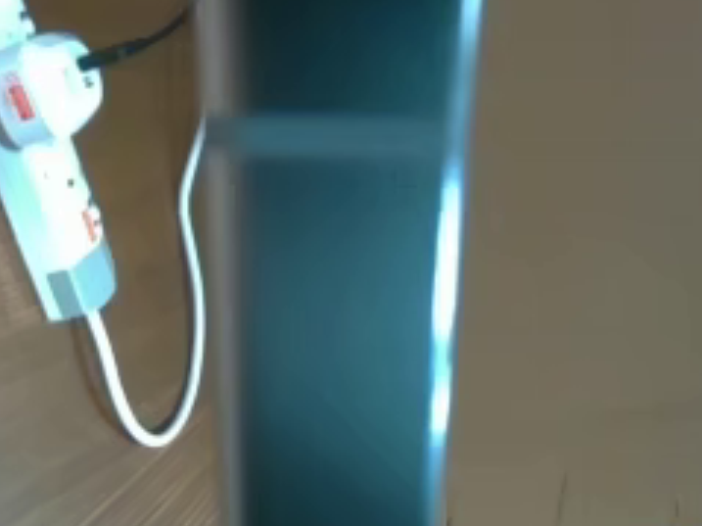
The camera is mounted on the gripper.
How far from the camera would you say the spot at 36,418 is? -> 50.9 cm.
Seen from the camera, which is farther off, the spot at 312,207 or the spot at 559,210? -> The spot at 559,210.
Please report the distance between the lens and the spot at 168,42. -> 76.1 cm.
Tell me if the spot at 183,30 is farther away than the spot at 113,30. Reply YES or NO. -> YES.
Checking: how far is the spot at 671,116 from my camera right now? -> 85.1 cm.
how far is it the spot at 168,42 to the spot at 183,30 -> 4.0 cm.
